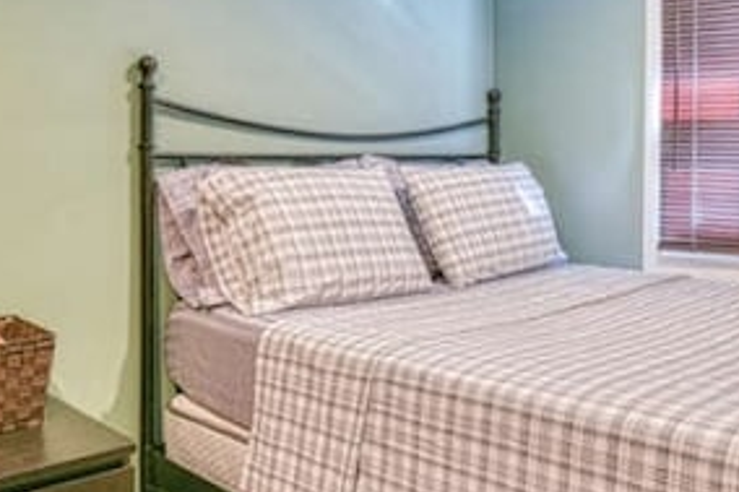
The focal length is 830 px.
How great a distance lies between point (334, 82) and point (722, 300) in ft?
5.00

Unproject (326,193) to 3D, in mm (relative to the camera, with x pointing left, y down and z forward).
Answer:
(123, -157, 2468)

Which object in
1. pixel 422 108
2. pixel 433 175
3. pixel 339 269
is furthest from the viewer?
pixel 422 108

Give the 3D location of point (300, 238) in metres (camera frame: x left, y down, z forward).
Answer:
(0.19, -0.02, 2.32)

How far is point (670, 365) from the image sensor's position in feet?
5.37

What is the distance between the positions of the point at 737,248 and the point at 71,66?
7.46 feet

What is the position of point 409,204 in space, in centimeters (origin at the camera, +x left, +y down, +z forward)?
(-14, -14, 276)

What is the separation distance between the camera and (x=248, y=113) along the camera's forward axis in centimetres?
277

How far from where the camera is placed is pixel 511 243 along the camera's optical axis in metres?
2.80

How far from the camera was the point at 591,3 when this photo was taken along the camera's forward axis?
3206mm

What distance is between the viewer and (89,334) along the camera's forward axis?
96.4 inches

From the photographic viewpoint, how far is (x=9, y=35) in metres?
2.26

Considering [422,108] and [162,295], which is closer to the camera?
[162,295]

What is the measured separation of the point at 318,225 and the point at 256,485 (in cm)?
74

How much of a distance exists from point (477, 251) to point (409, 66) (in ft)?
3.09

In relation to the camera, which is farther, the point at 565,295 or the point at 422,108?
the point at 422,108

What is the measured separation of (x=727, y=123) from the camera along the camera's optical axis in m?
2.88

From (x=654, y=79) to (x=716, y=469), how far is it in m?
2.15

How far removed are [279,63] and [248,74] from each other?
13 centimetres

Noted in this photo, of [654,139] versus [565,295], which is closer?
[565,295]

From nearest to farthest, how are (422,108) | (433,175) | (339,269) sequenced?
(339,269)
(433,175)
(422,108)

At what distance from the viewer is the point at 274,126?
2.83m

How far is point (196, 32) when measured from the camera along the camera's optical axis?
2.62m
